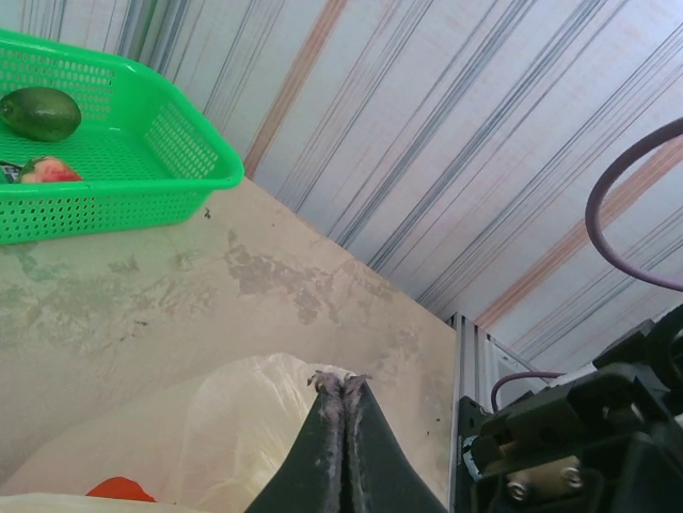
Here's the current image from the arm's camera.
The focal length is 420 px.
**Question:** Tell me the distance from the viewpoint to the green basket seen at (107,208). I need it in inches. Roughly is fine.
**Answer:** 16

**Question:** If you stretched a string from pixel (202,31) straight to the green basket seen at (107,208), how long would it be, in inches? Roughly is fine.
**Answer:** 17

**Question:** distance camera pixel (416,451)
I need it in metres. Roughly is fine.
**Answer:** 0.48

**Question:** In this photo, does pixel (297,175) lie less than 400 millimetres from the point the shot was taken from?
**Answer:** no

